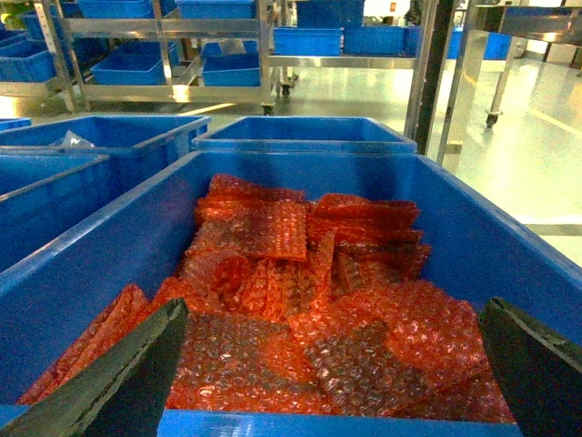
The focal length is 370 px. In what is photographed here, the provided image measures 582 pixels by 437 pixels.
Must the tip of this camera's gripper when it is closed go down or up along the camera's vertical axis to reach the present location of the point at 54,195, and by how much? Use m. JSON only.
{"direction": "up", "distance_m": 0.059}

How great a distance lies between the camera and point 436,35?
2.377ft

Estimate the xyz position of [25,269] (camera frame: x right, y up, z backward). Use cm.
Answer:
(-16.4, -2.6, -21.9)

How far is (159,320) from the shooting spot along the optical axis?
8.6 cm

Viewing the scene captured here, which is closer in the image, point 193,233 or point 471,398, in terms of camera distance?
point 471,398

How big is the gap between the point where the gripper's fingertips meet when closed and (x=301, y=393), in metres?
0.157

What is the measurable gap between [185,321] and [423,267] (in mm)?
426

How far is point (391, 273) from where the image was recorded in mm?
442

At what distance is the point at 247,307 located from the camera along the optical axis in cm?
31.7

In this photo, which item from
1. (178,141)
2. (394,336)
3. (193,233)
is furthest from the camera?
(178,141)

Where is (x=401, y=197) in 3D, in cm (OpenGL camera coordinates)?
(16.5, 4.6, -57.5)

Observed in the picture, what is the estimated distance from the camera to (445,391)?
0.239 m

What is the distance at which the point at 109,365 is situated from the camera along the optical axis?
7.1 cm

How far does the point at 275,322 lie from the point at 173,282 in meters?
0.093

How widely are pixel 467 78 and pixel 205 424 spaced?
0.819 m

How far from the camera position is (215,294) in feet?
1.098

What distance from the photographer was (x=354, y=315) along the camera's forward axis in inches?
11.77

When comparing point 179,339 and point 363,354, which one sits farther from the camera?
point 363,354

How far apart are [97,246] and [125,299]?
5.0cm

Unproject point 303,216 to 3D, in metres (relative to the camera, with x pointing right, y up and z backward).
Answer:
(0.008, 0.013, -0.472)

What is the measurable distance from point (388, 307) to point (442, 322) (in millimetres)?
42

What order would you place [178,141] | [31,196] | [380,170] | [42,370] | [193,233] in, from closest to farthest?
[42,370] < [31,196] < [193,233] < [380,170] < [178,141]

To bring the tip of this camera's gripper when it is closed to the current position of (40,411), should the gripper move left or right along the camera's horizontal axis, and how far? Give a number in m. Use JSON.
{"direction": "left", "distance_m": 0.052}

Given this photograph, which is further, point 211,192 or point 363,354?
point 211,192

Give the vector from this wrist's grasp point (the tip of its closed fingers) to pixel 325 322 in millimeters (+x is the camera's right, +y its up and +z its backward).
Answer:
(14, -55, -193)

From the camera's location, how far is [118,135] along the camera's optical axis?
1.001 metres

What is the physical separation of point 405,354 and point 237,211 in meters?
0.299
